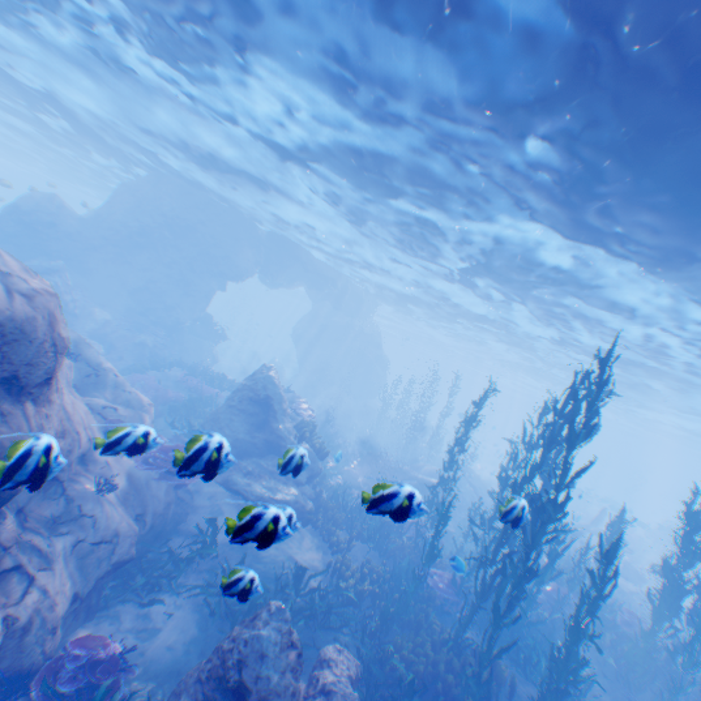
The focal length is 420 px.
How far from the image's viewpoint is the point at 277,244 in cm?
3196

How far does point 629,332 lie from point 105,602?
22.9 metres

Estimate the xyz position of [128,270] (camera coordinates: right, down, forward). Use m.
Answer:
(-14.33, -5.11, 28.02)

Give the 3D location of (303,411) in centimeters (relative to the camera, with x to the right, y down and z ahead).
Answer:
(-215, 290, 1956)

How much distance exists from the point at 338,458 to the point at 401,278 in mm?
17811

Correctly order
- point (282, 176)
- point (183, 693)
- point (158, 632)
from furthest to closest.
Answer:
point (282, 176)
point (158, 632)
point (183, 693)

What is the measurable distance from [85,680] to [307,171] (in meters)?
16.9

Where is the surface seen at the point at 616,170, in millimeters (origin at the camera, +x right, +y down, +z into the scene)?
(6237, -4190, 9660)

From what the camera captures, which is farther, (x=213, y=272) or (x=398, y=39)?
(x=213, y=272)

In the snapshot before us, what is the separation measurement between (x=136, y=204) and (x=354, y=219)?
15.1 meters

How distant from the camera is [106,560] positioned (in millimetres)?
8601

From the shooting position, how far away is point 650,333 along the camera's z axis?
19.0 metres

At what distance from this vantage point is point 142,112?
753 inches

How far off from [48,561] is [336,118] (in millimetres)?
12828

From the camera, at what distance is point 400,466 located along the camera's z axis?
2263 cm

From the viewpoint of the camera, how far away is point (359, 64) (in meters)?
10.1

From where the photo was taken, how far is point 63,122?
2623 centimetres

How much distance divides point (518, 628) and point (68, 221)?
98.3 ft

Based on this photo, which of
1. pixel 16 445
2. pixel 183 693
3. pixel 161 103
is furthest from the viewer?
pixel 161 103

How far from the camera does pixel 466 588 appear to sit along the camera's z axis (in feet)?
41.7

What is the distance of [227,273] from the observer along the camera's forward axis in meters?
30.8

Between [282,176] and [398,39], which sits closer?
[398,39]
